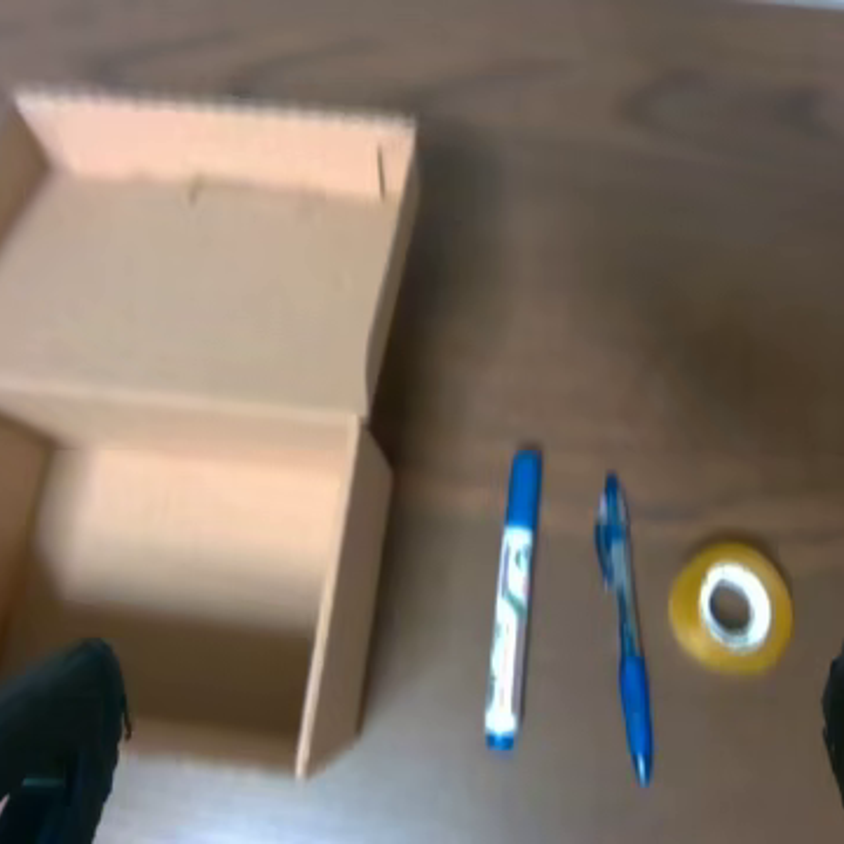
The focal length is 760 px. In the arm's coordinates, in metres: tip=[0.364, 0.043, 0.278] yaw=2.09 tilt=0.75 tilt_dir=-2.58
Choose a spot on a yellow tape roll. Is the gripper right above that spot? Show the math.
Yellow tape roll: at (727, 566)
Going straight down, the gripper lands at: (496, 677)
Gap right in the image ≈ 0.111 m
Gap up in the image ≈ 0.051 m
Image right, in the arm's axes = (cos(yaw), sin(yaw)) = (cos(2.09), sin(2.09)) = (-0.496, 0.868)
Image up, in the arm's axes = (-sin(yaw), cos(yaw)) = (-0.868, -0.496)
Move = gap right × image right + gap up × image up = 0.111 × (-0.496, 0.868) + 0.051 × (-0.868, -0.496) = (-0.099, 0.071) m
Target = tip + move = (0.364, 0.043) + (-0.099, 0.071) = (0.265, 0.114) m
Distance to move = √((-0.099)² + 0.071²) = 0.122 m
Lined up (within 0.02 m)? 0.122 ≥ 0.02, so no
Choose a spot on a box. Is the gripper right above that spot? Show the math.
Box: at (130, 296)
Going straight down, the gripper lands at: (496, 677)
Gap right in the image ≈ -0.161 m
Gap up in the image ≈ 0.160 m
Image right, in the arm's axes = (cos(yaw), sin(yaw)) = (cos(2.09), sin(2.09)) = (-0.496, 0.868)
Image up, in the arm's axes = (-sin(yaw), cos(yaw)) = (-0.868, -0.496)
Move = gap right × image right + gap up × image up = -0.161 × (-0.496, 0.868) + 0.160 × (-0.868, -0.496) = (-0.059, -0.219) m
Target = tip + move = (0.364, 0.043) + (-0.059, -0.219) = (0.305, -0.176) m
Distance to move = √((-0.059)² + (-0.219)²) = 0.227 m
Lined up (within 0.02 m)? 0.227 ≥ 0.02, so no
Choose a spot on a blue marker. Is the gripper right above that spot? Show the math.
Blue marker: at (514, 570)
Going straight down, the gripper lands at: (496, 677)
Gap right in the image ≈ 0.009 m
Gap up in the image ≈ 0.049 m
Image right, in the arm's axes = (cos(yaw), sin(yaw)) = (cos(2.09), sin(2.09)) = (-0.496, 0.868)
Image up, in the arm's axes = (-sin(yaw), cos(yaw)) = (-0.868, -0.496)
Move = gap right × image right + gap up × image up = 0.009 × (-0.496, 0.868) + 0.049 × (-0.868, -0.496) = (-0.047, -0.016) m
Target = tip + move = (0.364, 0.043) + (-0.047, -0.016) = (0.317, 0.027) m
Distance to move = √((-0.047)² + (-0.016)²) = 0.050 m
Lined up (within 0.02 m)? 0.050 ≥ 0.02, so no
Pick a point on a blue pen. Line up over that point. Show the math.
Blue pen: at (613, 547)
Going straight down, the gripper lands at: (496, 677)
Gap right in the image ≈ 0.058 m
Gap up in the image ≈ 0.061 m
Image right, in the arm's axes = (cos(yaw), sin(yaw)) = (cos(2.09), sin(2.09)) = (-0.496, 0.868)
Image up, in the arm's axes = (-sin(yaw), cos(yaw)) = (-0.868, -0.496)
Move = gap right × image right + gap up × image up = 0.058 × (-0.496, 0.868) + 0.061 × (-0.868, -0.496) = (-0.082, 0.020) m
Target = tip + move = (0.364, 0.043) + (-0.082, 0.020) = (0.282, 0.063) m
Distance to move = √((-0.082)² + 0.020²) = 0.084 m
Already lined up (within 0.02 m)? 0.084 ≥ 0.02, so no
